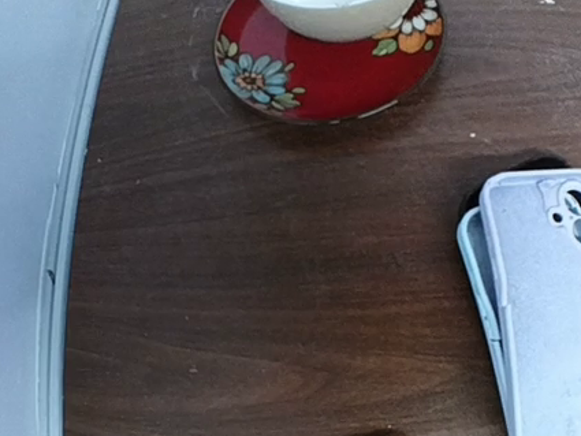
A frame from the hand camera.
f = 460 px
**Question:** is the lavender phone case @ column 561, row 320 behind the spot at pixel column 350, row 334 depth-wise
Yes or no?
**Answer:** No.

